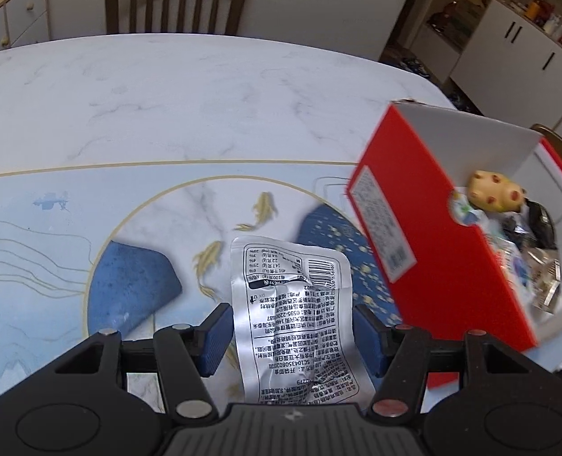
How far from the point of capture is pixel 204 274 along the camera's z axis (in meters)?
0.24

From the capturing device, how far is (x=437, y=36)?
88.55 inches

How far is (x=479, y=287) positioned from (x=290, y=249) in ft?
0.39

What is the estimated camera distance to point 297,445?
4.9 cm

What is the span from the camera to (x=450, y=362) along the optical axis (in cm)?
9.0

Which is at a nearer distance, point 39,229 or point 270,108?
point 39,229

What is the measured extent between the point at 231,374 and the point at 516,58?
2.39 m

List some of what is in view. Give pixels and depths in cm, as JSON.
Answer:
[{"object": "red cardboard box", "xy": [430, 255], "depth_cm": 21.9}, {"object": "crinkled silver snack packet", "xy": [296, 313], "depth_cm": 15.5}, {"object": "yellow spotted toy", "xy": [495, 197], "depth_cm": 33.0}]

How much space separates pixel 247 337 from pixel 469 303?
0.14 m

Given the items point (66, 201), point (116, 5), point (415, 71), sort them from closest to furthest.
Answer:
point (66, 201) → point (116, 5) → point (415, 71)

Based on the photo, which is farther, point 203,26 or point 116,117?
point 203,26

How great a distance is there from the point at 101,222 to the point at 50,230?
0.05 meters

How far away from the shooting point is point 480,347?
0.08 metres

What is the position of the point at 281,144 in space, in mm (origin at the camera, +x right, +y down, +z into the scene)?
(0, -88, 344)

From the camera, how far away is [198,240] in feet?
0.84

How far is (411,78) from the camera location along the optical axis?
21.56 inches

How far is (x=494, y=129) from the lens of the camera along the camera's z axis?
0.30 meters

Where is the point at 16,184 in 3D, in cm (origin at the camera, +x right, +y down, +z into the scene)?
(-24.9, -4.1, 24.0)
